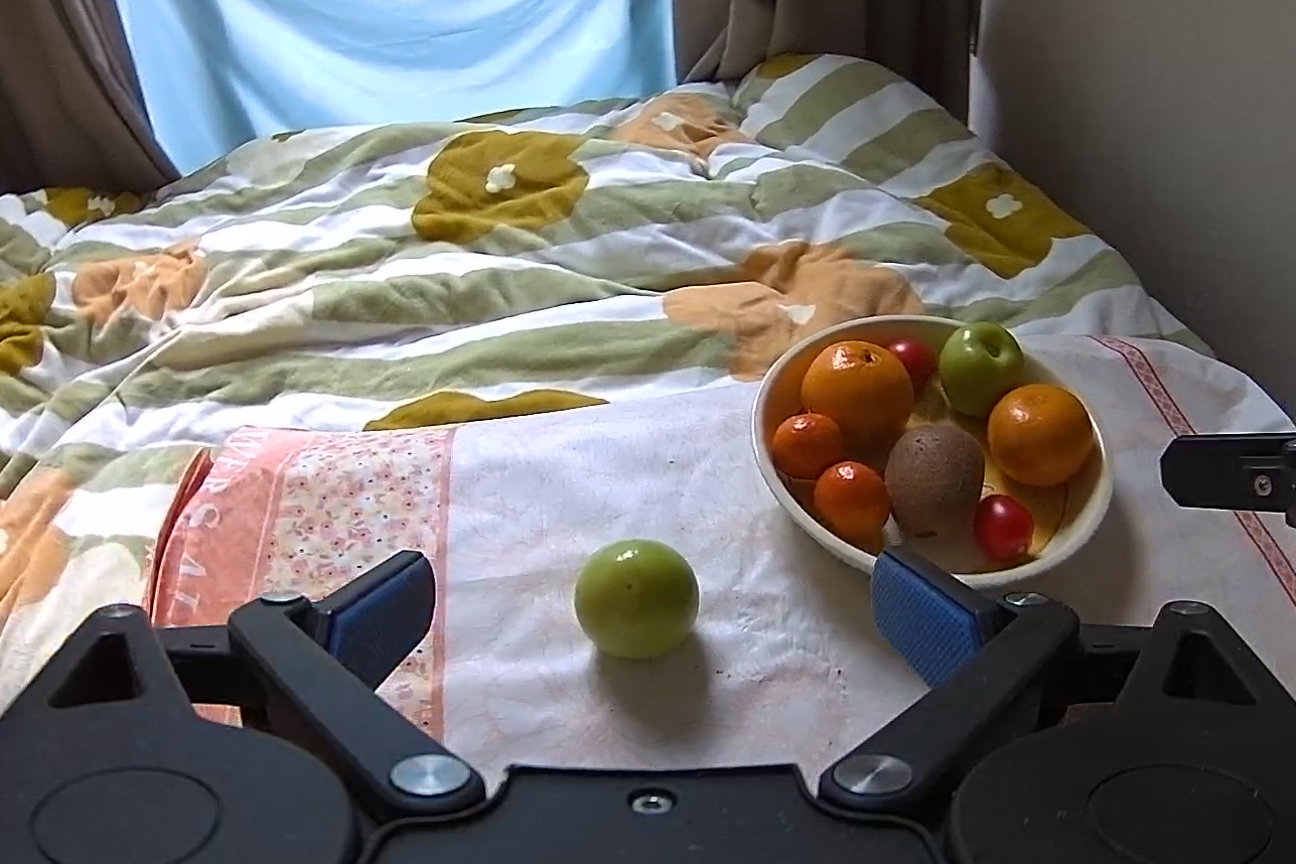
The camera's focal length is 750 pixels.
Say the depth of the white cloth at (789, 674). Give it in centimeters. Approx. 31.4 cm
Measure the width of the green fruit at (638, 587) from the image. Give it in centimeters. Approx. 5.3 cm
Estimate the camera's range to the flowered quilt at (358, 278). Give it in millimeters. Approx. 882 mm
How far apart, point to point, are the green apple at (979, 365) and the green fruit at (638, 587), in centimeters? Approx. 22.7 cm
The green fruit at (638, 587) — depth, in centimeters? Approx. 30.3 cm
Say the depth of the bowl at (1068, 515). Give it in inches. Approx. 13.6 in
